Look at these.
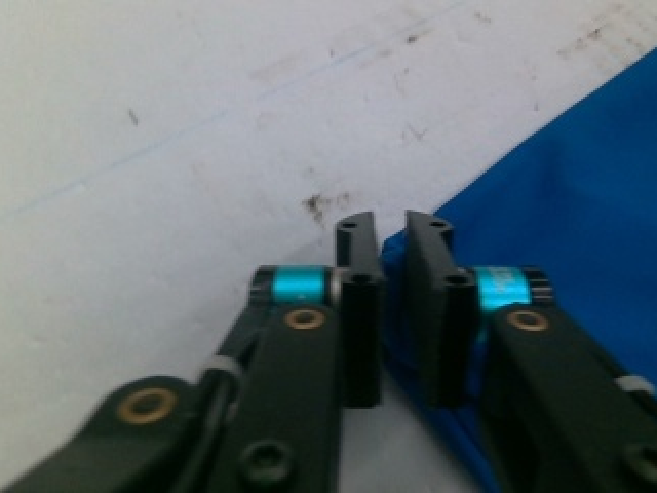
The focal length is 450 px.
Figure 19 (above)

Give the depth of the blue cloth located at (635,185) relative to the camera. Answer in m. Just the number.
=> 0.126
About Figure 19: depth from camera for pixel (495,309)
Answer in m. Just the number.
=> 0.078
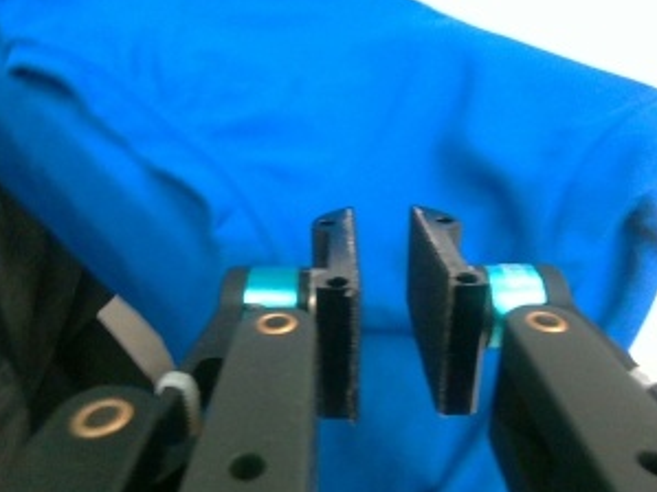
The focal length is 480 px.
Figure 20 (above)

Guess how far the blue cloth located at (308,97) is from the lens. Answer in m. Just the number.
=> 0.194
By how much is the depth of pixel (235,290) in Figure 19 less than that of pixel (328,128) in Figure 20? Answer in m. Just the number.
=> 0.077
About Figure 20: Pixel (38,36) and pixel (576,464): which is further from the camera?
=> pixel (38,36)
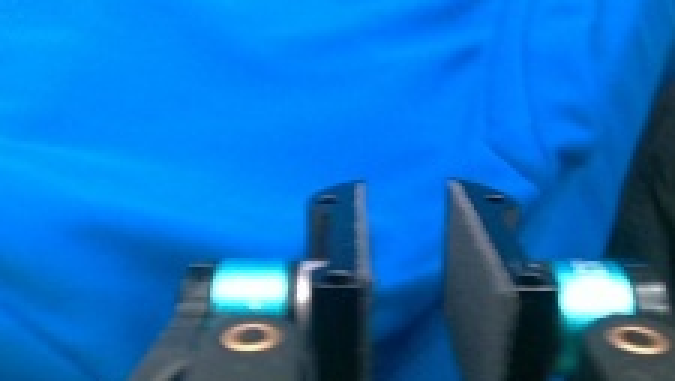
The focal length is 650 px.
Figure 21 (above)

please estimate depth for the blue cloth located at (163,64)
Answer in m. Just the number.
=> 0.170
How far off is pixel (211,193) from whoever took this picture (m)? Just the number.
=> 0.143
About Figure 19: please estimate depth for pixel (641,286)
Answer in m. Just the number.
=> 0.107
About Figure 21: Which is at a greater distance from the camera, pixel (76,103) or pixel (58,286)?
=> pixel (76,103)
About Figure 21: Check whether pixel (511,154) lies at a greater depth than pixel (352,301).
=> Yep
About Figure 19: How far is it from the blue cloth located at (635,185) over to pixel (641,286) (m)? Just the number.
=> 0.036
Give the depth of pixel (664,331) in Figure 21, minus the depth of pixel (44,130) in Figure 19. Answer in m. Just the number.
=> -0.053
